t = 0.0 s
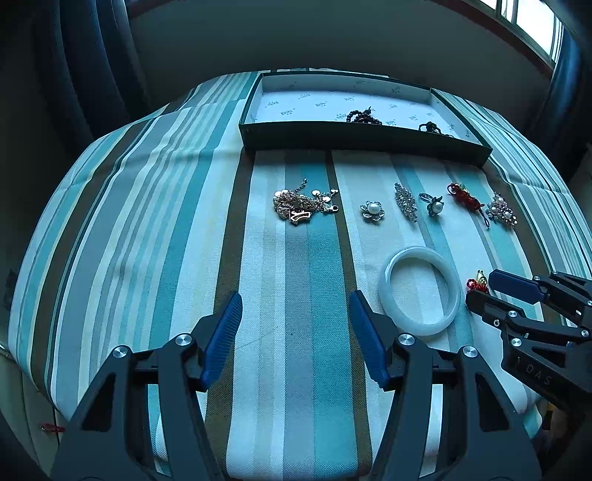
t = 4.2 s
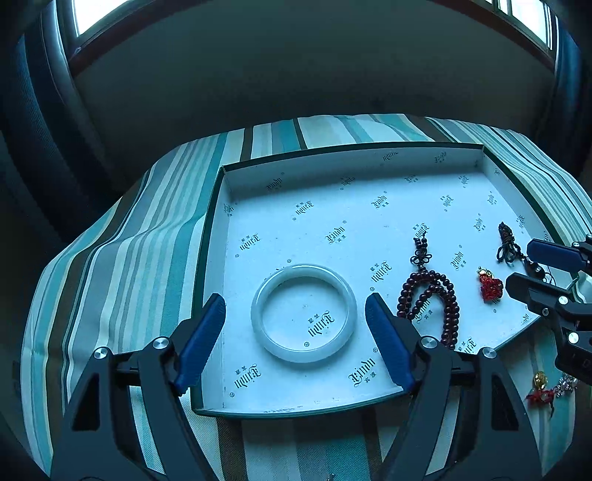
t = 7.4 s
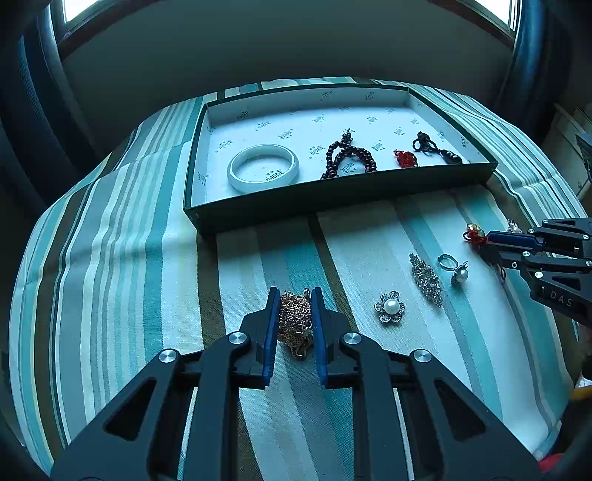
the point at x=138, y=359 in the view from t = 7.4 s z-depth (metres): 0.12
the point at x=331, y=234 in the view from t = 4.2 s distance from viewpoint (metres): 0.19
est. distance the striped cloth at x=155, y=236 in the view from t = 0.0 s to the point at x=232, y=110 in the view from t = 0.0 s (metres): 0.24
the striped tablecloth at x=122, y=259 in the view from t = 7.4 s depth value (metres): 0.16
